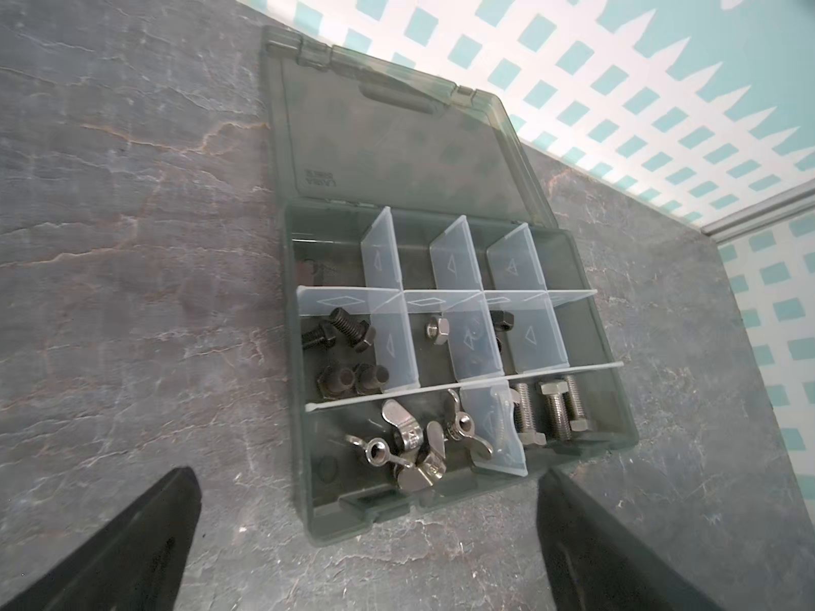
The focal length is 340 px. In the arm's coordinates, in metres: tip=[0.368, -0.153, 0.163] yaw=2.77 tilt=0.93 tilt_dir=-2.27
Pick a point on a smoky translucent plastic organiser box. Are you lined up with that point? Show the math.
Smoky translucent plastic organiser box: at (333, 521)
Spot straight below the gripper: (267, 466)
Gap right in the image ~ 0.036 m
Gap up in the image ~ -0.027 m
Image right, in the arm's axes = (cos(yaw), sin(yaw)) = (cos(2.77), sin(2.77)) = (-0.932, 0.363)
Image up, in the arm's axes = (-sin(yaw), cos(yaw)) = (-0.363, -0.932)
Move = gap right * image right + gap up * image up = 0.036 * (-0.932, 0.363) + (-0.027) * (-0.363, -0.932) = (-0.024, 0.038) m
Target = tip + move = (0.368, -0.153) + (-0.024, 0.038) = (0.344, -0.115) m
Length of the move = sqrt((-0.024)**2 + 0.038**2) = 0.045 m
Lined up (within 0.02 m)? 0.045 >= 0.02, so no
